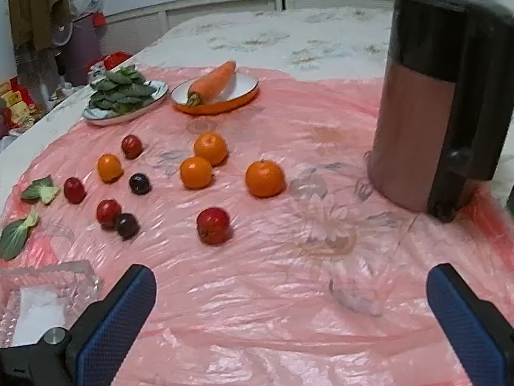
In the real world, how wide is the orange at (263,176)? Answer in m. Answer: I'd say 0.043 m.
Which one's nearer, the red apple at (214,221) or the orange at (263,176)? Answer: The closer one is the red apple.
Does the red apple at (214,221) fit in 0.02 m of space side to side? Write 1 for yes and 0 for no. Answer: 0
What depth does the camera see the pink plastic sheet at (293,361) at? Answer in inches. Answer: It's about 7.6 in away.
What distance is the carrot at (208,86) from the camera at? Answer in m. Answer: Maybe 0.552 m.
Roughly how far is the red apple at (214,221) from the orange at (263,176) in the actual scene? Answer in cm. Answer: Roughly 8.3 cm in a straight line.
